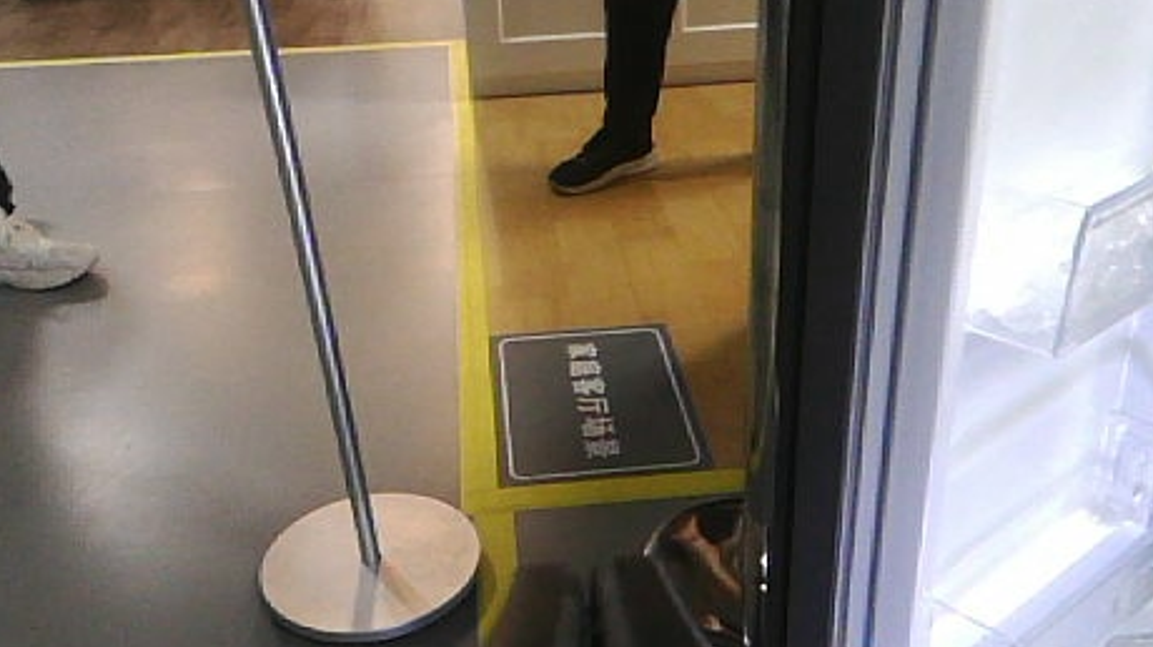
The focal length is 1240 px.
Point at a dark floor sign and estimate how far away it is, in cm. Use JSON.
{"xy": [592, 399], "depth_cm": 192.0}
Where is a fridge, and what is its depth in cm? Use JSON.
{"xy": [1081, 497], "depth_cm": 90.3}
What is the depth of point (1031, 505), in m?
0.855
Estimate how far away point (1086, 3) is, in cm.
67.7
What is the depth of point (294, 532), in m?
1.595
